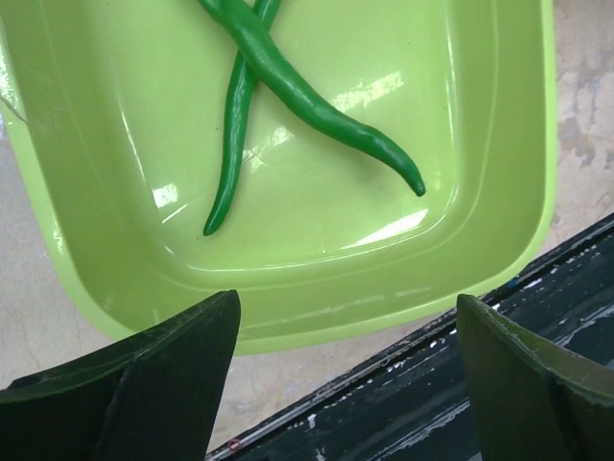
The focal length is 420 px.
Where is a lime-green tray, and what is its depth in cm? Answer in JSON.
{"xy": [348, 256], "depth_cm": 30.4}
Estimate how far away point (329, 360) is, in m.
0.31
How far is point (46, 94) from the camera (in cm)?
19.5
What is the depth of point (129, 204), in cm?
25.0
